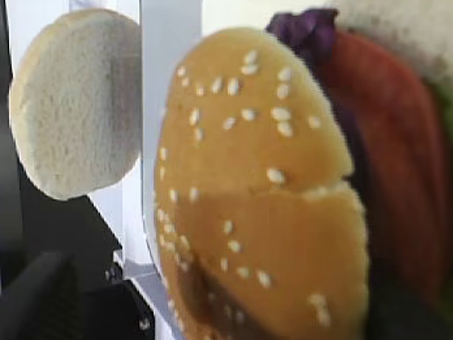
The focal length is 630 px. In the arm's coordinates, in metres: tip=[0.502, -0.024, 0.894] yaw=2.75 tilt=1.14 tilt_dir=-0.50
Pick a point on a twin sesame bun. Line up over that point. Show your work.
Twin sesame bun: at (74, 89)
Spot straight below the gripper: (209, 304)
Error right in the image ≈ -0.169 m
Error up in the image ≈ 0.005 m
Image right, in the arm's axes = (cos(yaw), sin(yaw)) = (cos(2.75), sin(2.75)) = (-0.924, 0.382)
Image up, in the arm's axes = (-sin(yaw), cos(yaw)) = (-0.382, -0.924)
Move = error right * image right + error up * image up = -0.169 * (-0.924, 0.382) + 0.005 * (-0.382, -0.924) = (0.154, -0.069) m
Goal = tip + move = (0.502, -0.024) + (0.154, -0.069) = (0.656, -0.093) m
Length of the move = sqrt(0.154^2 + (-0.069)^2) = 0.169 m
Lined up before the move (within 0.02 m)? 0.169 >= 0.02, so no
